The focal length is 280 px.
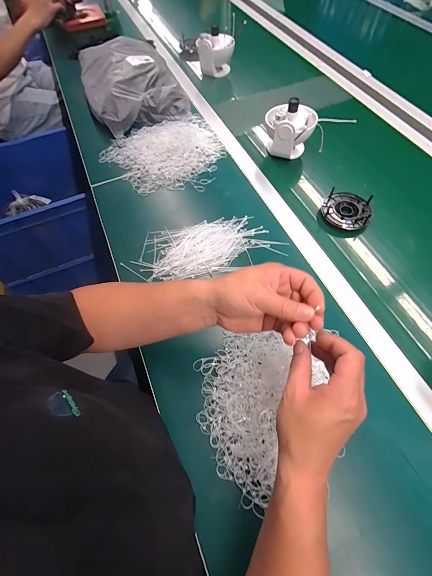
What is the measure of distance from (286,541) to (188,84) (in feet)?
4.017

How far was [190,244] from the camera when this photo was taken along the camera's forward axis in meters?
0.551

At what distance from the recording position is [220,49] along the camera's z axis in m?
0.838

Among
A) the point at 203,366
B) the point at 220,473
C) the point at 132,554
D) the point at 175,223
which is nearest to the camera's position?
the point at 132,554

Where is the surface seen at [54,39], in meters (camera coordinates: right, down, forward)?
(-0.583, -0.898, 1.000)

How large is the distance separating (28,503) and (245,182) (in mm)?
620

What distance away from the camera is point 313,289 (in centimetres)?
30.5

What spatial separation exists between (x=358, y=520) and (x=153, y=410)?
0.982 ft

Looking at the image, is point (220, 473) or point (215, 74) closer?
point (220, 473)

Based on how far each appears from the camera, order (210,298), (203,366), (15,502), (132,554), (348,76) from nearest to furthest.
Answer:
(15,502), (132,554), (210,298), (203,366), (348,76)

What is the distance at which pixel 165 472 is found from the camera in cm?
32.6

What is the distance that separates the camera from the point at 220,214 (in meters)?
0.589

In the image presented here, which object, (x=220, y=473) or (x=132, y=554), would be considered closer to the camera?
(x=132, y=554)

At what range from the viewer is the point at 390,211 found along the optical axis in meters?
0.731

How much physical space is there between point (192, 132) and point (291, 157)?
0.264 meters

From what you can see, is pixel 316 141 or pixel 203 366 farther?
pixel 316 141

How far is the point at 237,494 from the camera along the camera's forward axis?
35.9 cm

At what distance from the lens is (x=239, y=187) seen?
62.2 centimetres

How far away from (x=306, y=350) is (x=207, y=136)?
2.084ft

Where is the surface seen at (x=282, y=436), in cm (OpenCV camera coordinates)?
(6.4, 14.3, 26.6)

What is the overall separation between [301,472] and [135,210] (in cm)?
56.0

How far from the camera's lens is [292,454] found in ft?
0.830

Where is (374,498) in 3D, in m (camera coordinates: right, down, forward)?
(0.201, 0.266, 0.350)
